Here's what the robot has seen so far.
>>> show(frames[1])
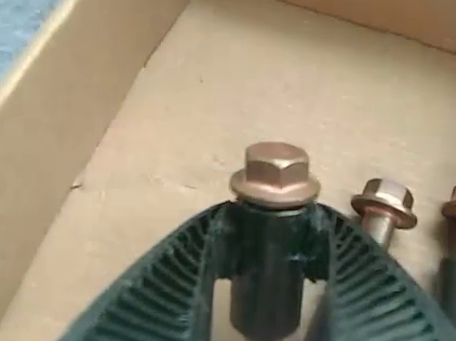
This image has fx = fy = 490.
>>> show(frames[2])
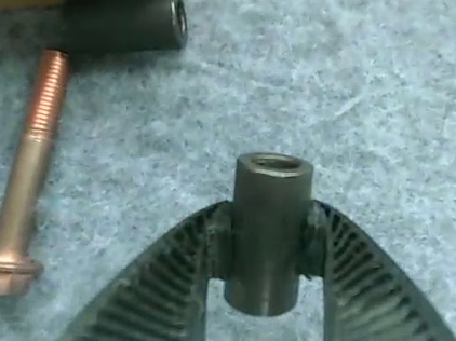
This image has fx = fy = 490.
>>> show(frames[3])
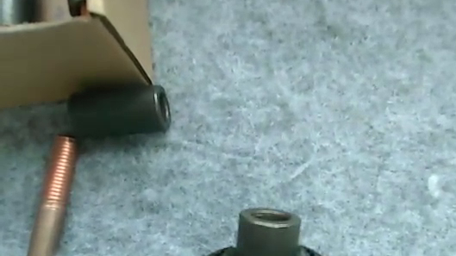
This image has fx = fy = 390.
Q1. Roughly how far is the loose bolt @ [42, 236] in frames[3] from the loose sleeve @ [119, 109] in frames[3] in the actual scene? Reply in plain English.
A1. My estimate is 0.055 m.

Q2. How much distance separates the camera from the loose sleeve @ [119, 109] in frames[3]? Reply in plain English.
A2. It's roughly 0.148 m from the lens.

